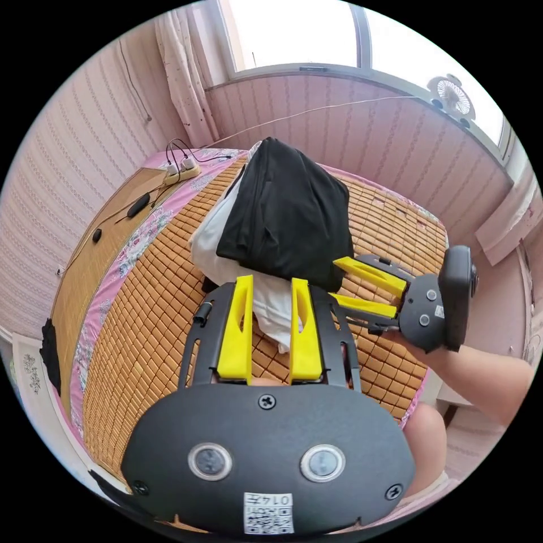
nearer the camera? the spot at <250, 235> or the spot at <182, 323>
spot at <250, 235>

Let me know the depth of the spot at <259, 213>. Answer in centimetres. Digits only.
19.3

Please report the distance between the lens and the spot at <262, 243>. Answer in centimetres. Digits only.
19.5

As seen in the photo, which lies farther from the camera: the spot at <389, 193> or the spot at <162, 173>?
spot at <162, 173>

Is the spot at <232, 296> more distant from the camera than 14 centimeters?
no

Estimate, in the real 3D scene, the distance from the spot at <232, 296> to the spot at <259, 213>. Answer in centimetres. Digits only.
13.2

